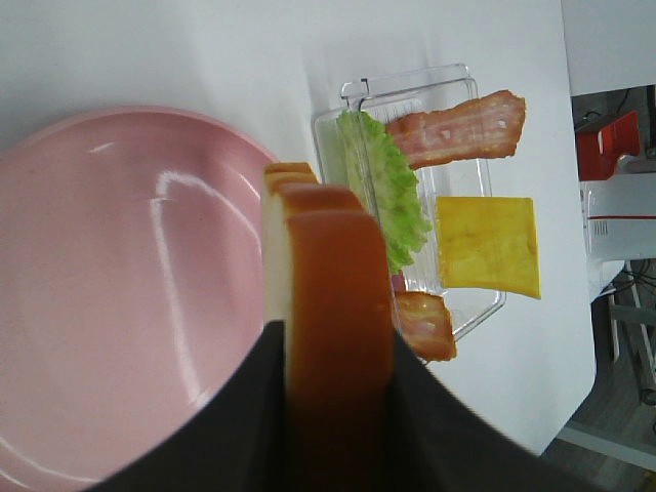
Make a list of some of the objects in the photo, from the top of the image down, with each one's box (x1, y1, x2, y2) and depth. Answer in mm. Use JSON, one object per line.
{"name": "clear plastic container", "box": [314, 64, 505, 339], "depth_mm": 394}
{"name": "bacon strip", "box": [386, 90, 526, 169], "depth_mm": 388}
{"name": "pink plate", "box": [0, 107, 274, 492], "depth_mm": 259}
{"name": "green lettuce leaf", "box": [337, 111, 432, 274], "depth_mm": 311}
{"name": "yellow cheese slice", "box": [436, 197, 541, 298], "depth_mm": 416}
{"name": "bacon strip", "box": [395, 291, 456, 361], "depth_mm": 322}

